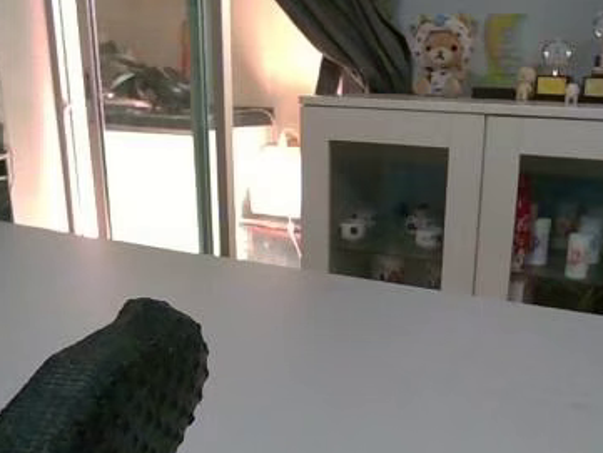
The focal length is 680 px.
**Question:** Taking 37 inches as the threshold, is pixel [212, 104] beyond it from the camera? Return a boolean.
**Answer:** true

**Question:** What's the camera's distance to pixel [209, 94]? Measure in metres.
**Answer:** 1.675 metres

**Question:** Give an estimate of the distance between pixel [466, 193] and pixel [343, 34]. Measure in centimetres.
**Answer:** 48.7 centimetres

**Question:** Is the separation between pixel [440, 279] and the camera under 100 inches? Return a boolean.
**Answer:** true

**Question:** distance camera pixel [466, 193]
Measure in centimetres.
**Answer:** 109.5 centimetres

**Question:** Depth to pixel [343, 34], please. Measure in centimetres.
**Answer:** 139.7 centimetres

